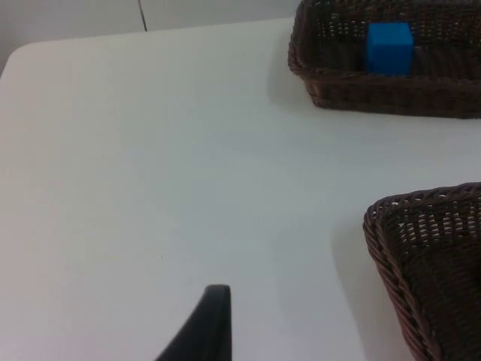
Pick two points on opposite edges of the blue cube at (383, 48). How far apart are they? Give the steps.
Real size ≈ 5.5 cm
Edges: (367, 48), (413, 48)
Size in pixels = 413 − 367 = 46 px
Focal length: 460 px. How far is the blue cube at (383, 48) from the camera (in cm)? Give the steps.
Depth = focal length × real size / size in pixels = 460 × 5.5 / 46 = 55.0 cm
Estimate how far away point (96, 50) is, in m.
0.718
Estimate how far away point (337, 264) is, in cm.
45.3
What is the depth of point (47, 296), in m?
0.445
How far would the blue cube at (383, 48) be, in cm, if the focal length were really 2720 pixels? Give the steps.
Depth = focal length × real size / size in pixels = 2720 × 5.5 / 46 = 325.2 cm
